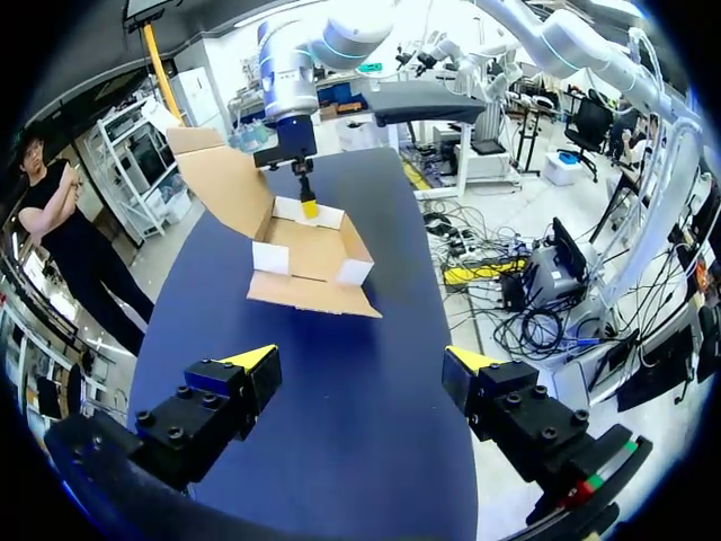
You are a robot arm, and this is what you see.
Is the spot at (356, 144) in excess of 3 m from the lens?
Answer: No
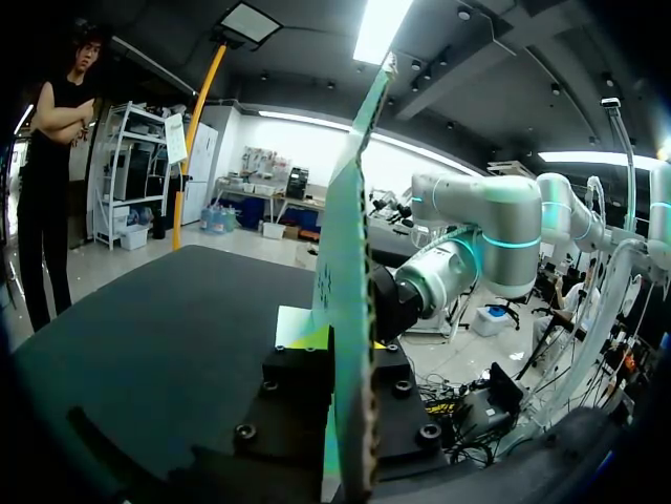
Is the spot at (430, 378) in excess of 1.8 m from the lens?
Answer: No
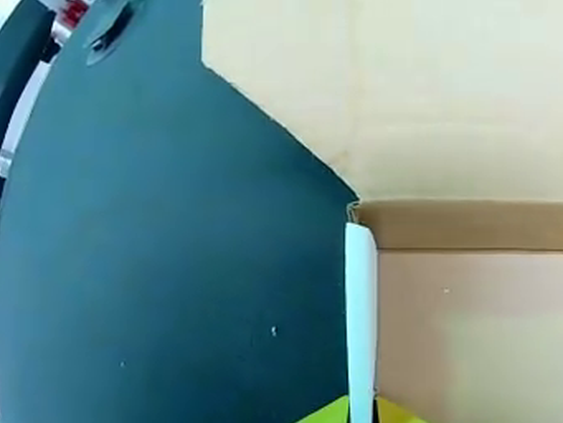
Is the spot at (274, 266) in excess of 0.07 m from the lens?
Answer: Yes
